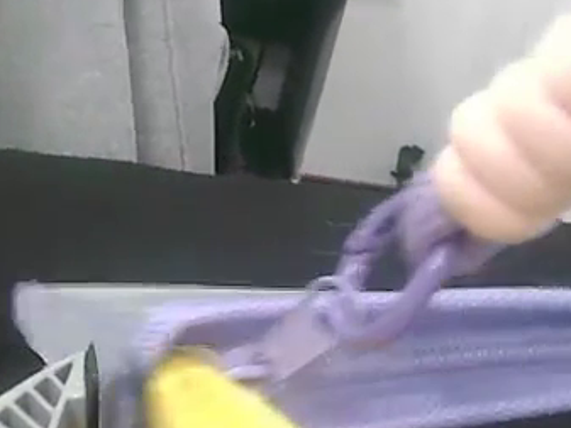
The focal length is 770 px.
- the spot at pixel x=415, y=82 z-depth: 177.0 cm
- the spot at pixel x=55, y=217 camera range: 38.6 cm
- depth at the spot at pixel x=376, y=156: 186.0 cm
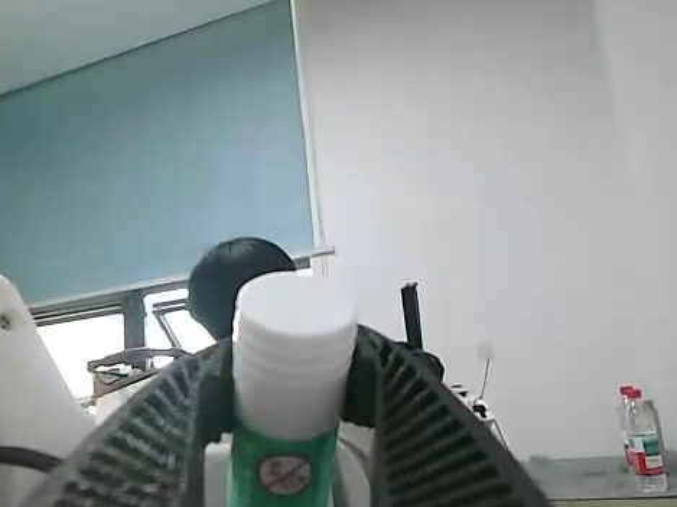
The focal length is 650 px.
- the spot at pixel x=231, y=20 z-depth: 224.1 cm
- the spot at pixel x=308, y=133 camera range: 206.1 cm
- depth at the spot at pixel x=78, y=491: 8.6 cm
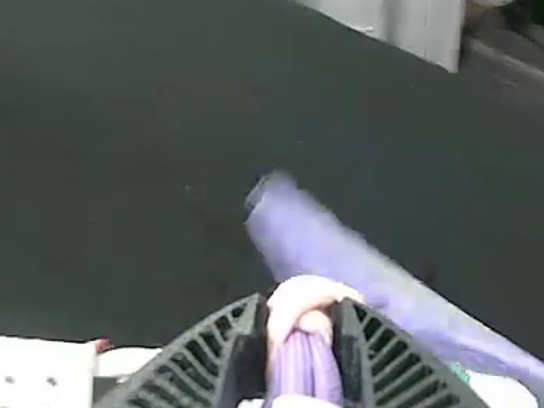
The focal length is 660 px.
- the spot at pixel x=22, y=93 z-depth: 48.7 cm
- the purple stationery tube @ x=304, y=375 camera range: 11.4 cm
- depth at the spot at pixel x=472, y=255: 43.2 cm
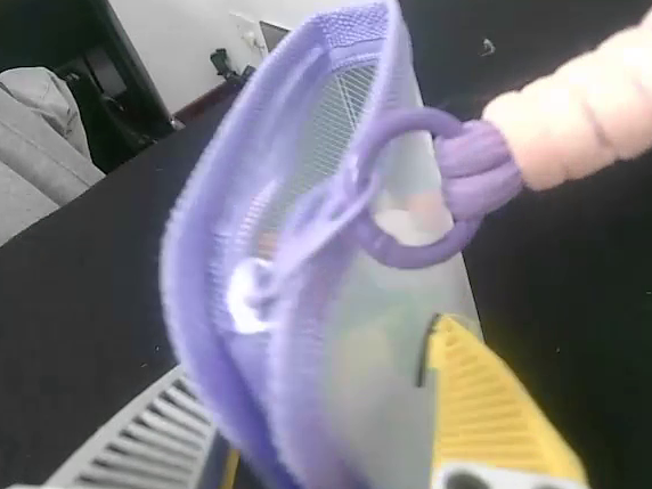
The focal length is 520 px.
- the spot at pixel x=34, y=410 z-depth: 36.6 cm
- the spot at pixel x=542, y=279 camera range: 32.4 cm
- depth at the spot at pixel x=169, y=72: 160.9 cm
